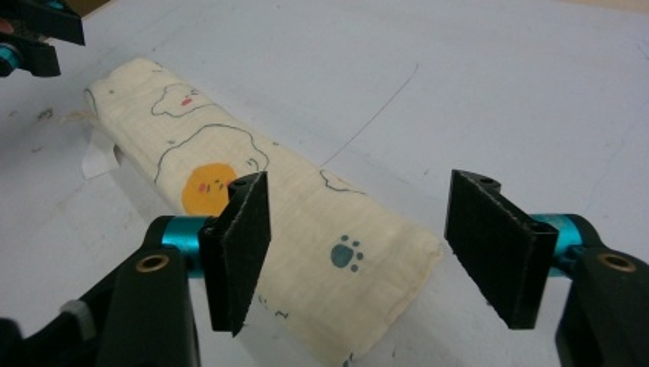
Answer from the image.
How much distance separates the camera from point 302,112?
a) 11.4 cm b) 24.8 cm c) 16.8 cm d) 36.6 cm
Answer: b
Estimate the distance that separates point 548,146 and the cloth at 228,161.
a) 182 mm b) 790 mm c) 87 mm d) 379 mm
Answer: a
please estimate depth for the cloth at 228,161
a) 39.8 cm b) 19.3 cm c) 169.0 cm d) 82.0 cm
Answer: b
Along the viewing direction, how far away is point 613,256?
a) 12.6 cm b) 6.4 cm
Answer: b
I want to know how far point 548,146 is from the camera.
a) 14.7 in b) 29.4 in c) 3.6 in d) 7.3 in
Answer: d
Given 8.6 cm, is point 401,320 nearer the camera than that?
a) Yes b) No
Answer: b
